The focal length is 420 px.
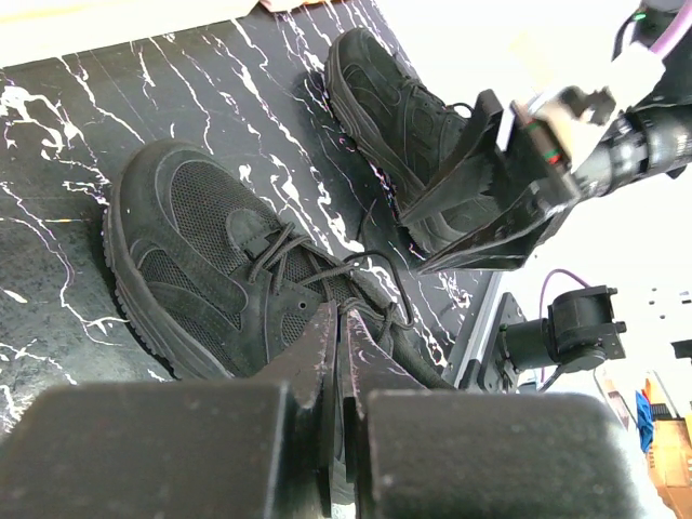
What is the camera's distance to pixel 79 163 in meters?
0.253

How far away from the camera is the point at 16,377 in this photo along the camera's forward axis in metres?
0.201

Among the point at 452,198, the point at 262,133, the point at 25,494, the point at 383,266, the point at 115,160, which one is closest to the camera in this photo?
the point at 25,494

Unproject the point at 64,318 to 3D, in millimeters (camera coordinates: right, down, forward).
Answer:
(-151, 29, 222)

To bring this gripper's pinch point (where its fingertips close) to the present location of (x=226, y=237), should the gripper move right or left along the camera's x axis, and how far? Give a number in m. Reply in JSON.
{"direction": "left", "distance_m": 0.064}

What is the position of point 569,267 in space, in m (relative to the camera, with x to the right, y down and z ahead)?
(0.437, 0.008, 0.826)

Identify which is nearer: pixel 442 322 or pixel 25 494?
pixel 25 494

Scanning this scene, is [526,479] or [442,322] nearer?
[526,479]

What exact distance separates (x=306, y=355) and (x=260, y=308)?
137 mm

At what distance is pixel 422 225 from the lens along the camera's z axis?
1.590ft

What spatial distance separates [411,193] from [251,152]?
0.638ft

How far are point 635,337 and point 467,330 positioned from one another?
17.9 cm

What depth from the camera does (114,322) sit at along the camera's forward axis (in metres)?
0.240

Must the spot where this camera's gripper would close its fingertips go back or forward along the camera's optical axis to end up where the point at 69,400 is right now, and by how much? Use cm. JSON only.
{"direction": "back", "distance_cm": 11.5}

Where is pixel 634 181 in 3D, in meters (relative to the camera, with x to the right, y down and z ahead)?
(0.192, -0.055, 0.279)

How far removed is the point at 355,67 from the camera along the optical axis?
0.446m

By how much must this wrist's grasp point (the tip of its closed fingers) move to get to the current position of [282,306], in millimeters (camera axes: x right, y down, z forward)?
(-34, 4, 82)

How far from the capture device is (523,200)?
0.856 ft

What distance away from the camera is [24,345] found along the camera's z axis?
207mm

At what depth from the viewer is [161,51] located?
32.6 cm

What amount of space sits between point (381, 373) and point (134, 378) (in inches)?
7.93

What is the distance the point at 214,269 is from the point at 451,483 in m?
0.207

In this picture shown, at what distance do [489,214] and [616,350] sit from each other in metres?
0.208

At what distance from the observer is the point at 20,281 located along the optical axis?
0.701 ft

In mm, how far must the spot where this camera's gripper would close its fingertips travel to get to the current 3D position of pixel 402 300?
308

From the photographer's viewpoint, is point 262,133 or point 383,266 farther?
point 383,266

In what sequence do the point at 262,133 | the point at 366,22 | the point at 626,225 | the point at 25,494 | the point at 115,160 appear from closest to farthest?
the point at 25,494, the point at 115,160, the point at 262,133, the point at 366,22, the point at 626,225
